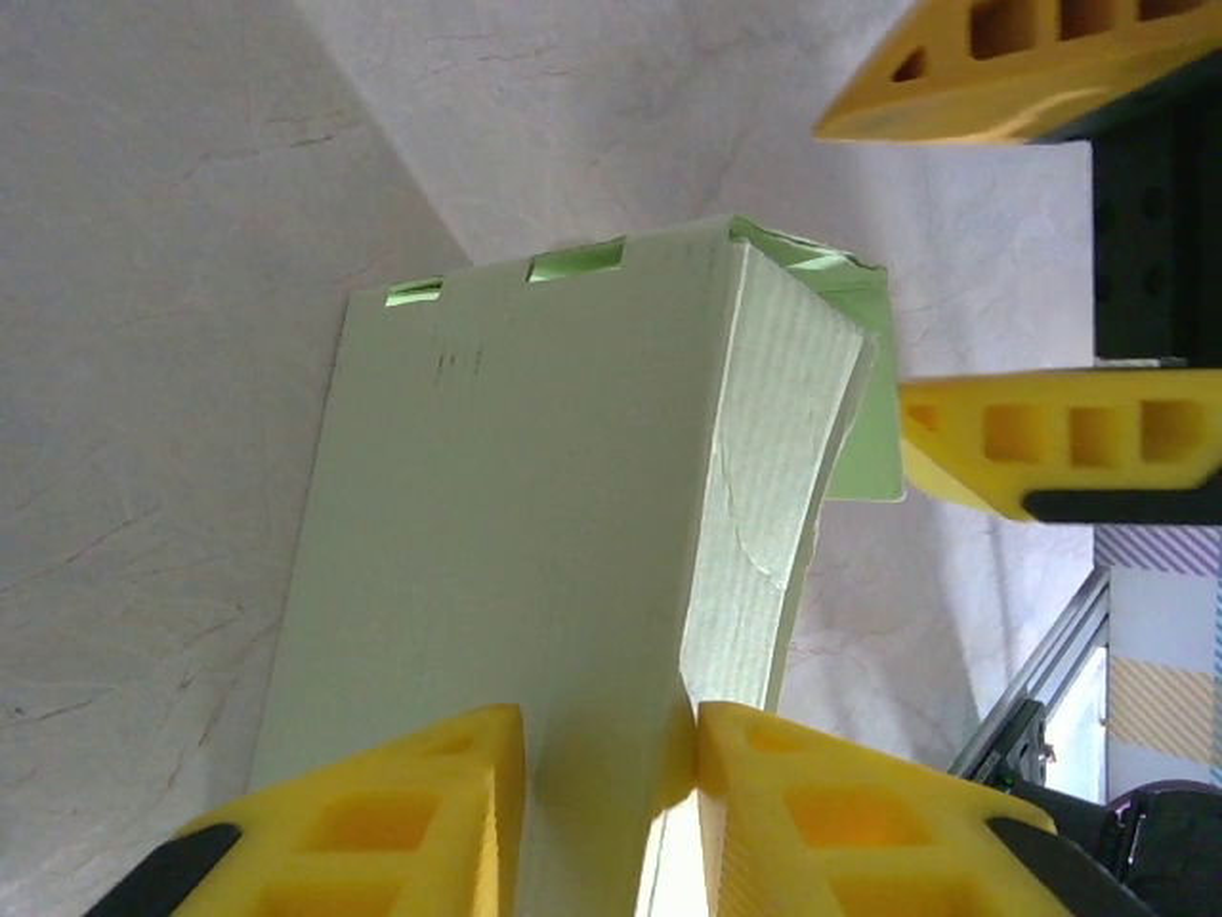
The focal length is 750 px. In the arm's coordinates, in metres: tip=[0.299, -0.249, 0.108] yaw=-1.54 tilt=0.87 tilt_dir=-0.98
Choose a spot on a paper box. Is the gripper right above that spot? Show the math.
Paper box: pixel (516, 574)
Going straight down, the gripper lands at: (606, 744)
Gap right in the picture ≈ 0.000 m
Gap up in the picture ≈ 0.019 m
Picture right, in the arm's axes = (cos(yaw), sin(yaw)) = (cos(-1.54), sin(-1.54)) = (0.031, -1.000)
Picture up, in the arm's axes = (-sin(yaw), cos(yaw)) = (1.000, 0.031)
Move = gap right · picture right + gap up · picture up = 0.000 · (0.031, -1.000) + 0.019 · (1.000, 0.031) = (0.019, 0.001) m
New position = tip + move = (0.299, -0.249) + (0.019, 0.001) = (0.318, -0.248) m
Distance to move = √(0.019² + 0.001²) = 0.019 m
Lined up (within 0.02 m)? 0.019 < 0.02, so yes
